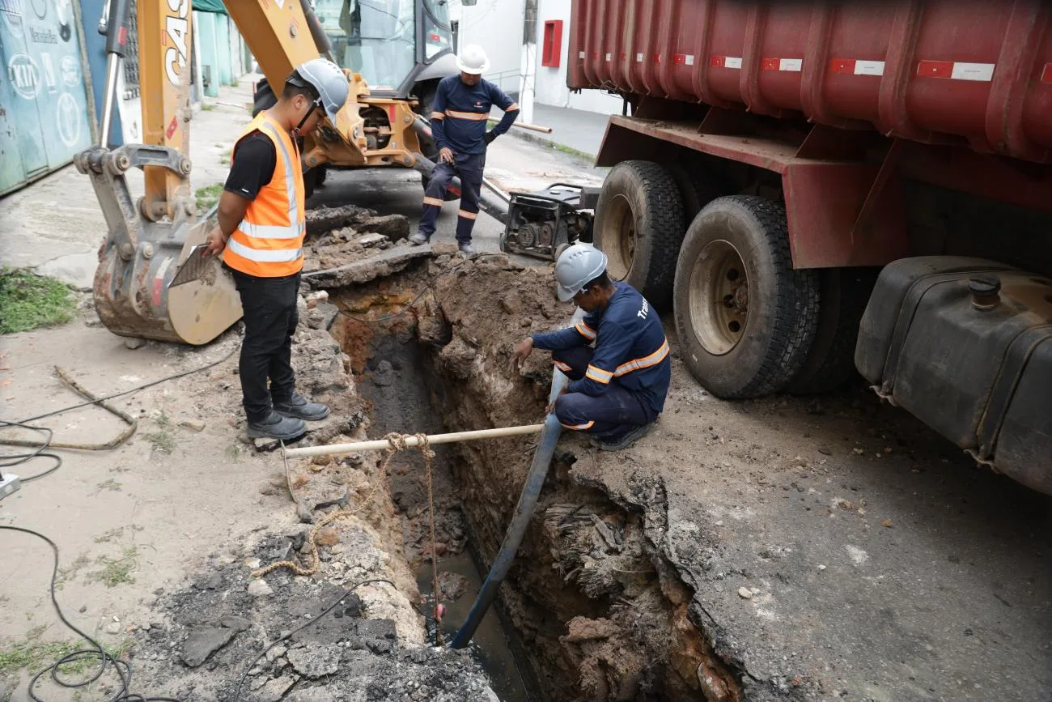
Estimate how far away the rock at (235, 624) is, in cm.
276.6
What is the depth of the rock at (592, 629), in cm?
331.8
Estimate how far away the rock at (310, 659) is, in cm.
264.6
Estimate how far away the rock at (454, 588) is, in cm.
519.3
